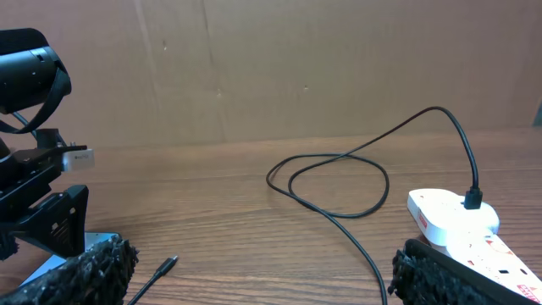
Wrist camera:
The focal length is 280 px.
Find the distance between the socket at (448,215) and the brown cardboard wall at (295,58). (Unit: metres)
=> The vector from the socket at (448,215) to the brown cardboard wall at (295,58) has a length of 0.401 metres.
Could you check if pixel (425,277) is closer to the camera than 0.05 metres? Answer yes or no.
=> no
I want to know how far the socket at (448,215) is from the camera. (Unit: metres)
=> The socket at (448,215) has a depth from the camera of 0.285 metres.
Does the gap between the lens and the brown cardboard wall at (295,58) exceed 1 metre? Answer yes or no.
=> no
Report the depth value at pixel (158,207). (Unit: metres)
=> In camera coordinates, pixel (158,207) has a depth of 0.442 metres.
